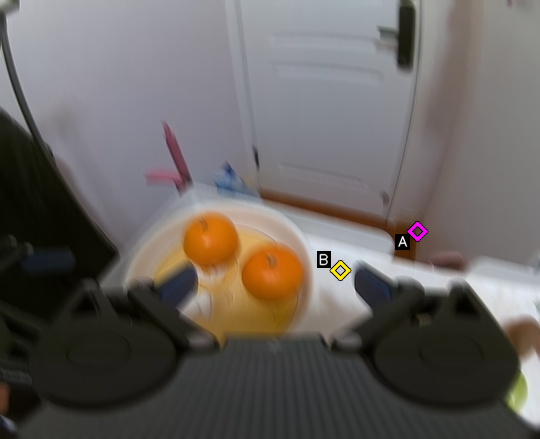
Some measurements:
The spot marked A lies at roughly 120 cm from the camera.
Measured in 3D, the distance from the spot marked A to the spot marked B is 117 cm.
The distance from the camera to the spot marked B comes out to 27 cm.
